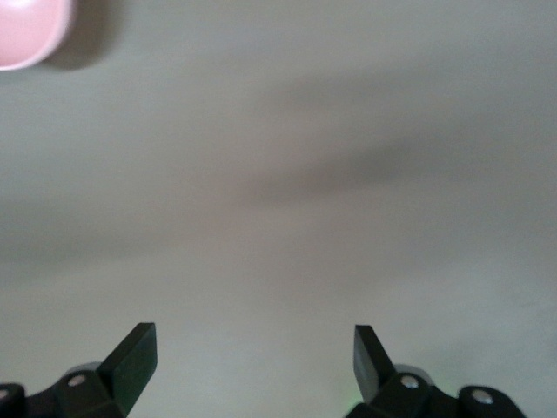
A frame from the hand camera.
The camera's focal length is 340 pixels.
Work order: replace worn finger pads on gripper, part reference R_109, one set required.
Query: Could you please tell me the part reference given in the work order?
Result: R_109
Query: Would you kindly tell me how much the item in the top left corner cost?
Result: I'm sorry, but its price can't be told from the photo.
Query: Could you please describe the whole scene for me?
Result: The photo looks onto a plain, pale grey surface with soft, blurry shadows across it. Two black gripper fingers with visible screws reach in from the bottom left and bottom right. Part of a rounded, pale pink object is visible in the top left corner.
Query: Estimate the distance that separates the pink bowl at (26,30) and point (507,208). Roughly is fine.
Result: 57 cm or so.
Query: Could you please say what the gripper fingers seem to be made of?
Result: Black plastic or painted metal, it seems.
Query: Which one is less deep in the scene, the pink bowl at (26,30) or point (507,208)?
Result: The pink bowl at (26,30) is the nearer one.
